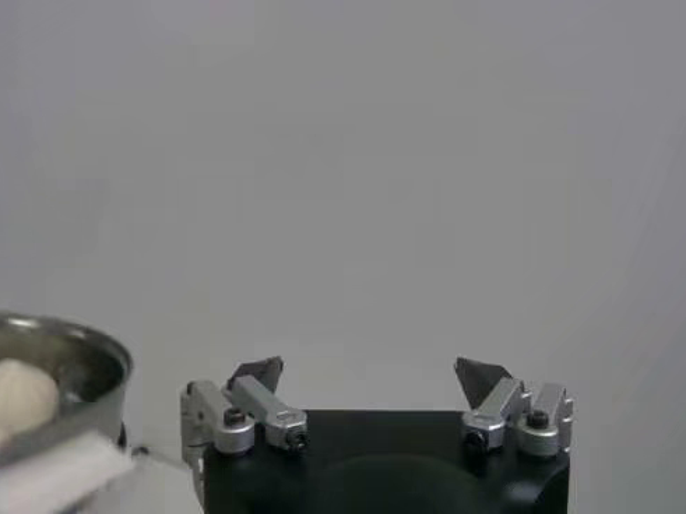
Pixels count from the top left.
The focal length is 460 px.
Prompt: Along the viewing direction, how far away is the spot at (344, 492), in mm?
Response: 123 millimeters

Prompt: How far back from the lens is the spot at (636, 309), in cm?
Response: 45.8 centimeters

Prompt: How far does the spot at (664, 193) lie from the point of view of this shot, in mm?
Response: 445 millimeters

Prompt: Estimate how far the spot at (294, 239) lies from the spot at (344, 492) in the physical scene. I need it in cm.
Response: 45.7 centimeters

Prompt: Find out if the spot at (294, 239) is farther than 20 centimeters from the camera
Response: Yes

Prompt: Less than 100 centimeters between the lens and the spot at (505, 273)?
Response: Yes

